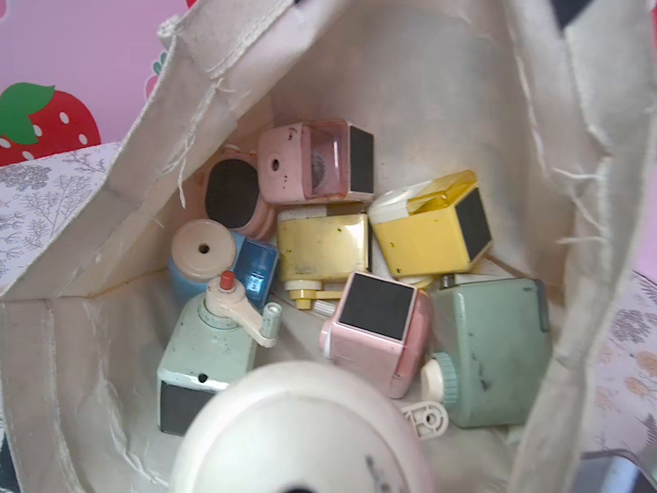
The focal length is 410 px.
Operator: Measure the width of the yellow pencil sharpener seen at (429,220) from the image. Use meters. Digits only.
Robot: 0.079
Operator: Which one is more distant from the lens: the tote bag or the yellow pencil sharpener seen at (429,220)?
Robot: yellow pencil sharpener
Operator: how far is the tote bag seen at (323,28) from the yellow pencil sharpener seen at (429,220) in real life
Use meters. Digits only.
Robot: 0.149
